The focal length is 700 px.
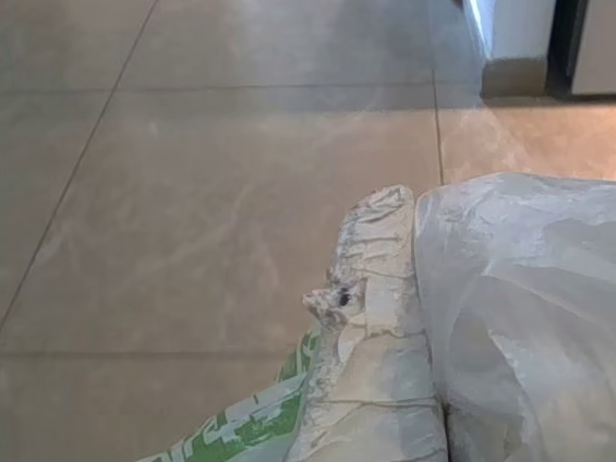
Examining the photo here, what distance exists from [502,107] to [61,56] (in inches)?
35.51

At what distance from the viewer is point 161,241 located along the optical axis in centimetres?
107.3

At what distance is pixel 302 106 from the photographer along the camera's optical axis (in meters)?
1.30

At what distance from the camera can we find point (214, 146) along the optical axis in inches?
48.59

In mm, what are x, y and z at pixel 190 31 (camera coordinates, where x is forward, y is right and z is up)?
(1538, -249, 426)

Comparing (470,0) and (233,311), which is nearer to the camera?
(233,311)

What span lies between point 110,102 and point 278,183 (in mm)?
418

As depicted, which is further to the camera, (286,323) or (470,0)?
(470,0)

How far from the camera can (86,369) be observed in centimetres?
91.7

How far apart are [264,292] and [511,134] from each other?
1.717 ft

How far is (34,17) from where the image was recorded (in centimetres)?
163.3

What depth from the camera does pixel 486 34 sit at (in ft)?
4.07

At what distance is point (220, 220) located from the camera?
3.601ft

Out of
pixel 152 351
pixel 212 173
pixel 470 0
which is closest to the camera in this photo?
pixel 152 351

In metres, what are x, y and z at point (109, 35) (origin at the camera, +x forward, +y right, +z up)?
(1.548, -0.421, 0.416)

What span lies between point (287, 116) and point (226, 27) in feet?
1.20

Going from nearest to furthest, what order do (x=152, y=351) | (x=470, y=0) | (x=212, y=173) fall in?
(x=152, y=351), (x=212, y=173), (x=470, y=0)

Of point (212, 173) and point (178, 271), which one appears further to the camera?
point (212, 173)

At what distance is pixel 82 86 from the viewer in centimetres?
141.0

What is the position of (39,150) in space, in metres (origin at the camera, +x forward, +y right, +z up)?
(1.265, -0.465, 0.138)

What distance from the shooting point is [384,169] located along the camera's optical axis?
1.15 metres

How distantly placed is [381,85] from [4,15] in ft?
2.98

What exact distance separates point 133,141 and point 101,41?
378mm
